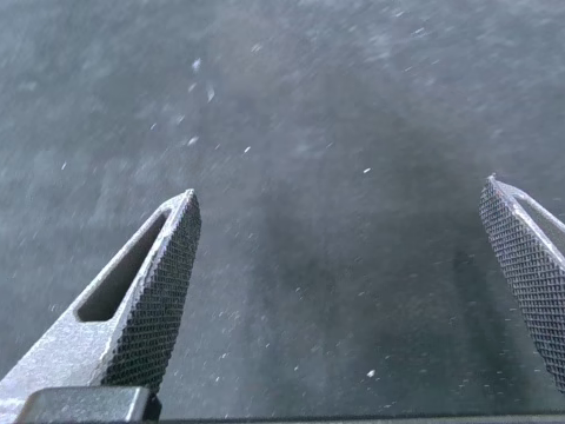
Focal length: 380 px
So how far away from us is pixel (139, 104) in this picture? Give it in inches. Round it. Answer in JSON. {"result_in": 10}
Am I right that pixel (84, 97) is closer to the camera than pixel (525, 395), or not? Answer in JSON. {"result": false}
Depth reading at pixel (119, 78)? Give it in inches. Round it. Answer in JSON. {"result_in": 10}
Next: pixel (84, 54) or pixel (214, 291), which is closer to the camera? Answer in JSON. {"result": "pixel (214, 291)"}
Is pixel (372, 95) more than 5.7 inches from where the picture was taken? Answer in JSON. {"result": true}
Distance of pixel (372, 95) relative to pixel (84, 54)? Give it in inches. Round it. Answer in JSON. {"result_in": 8}
